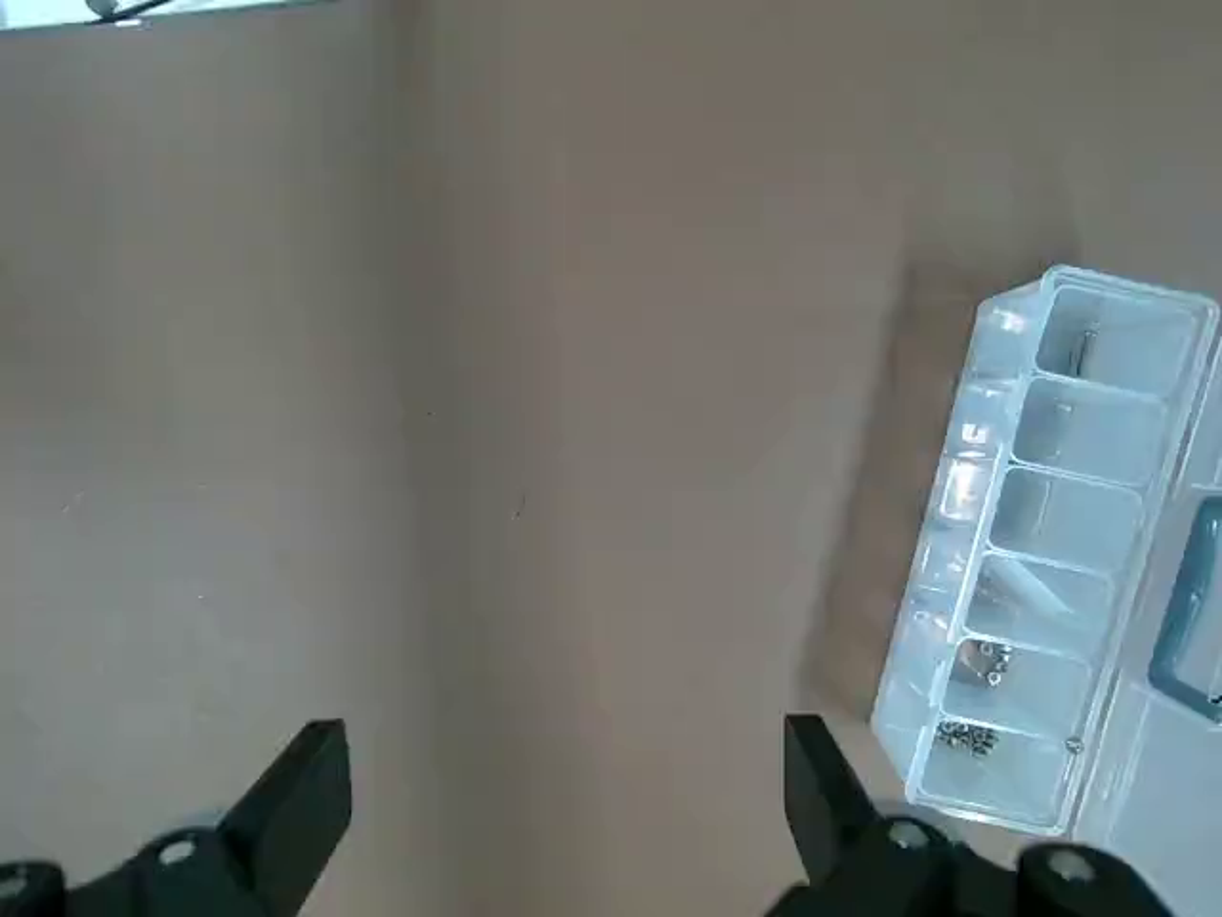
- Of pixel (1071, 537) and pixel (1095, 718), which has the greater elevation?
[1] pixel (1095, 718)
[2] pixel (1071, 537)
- 1
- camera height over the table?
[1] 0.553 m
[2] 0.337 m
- 1
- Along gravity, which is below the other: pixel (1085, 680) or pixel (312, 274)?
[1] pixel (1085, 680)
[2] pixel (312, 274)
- 2
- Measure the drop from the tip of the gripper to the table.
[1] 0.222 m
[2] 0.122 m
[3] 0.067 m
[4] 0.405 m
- 4
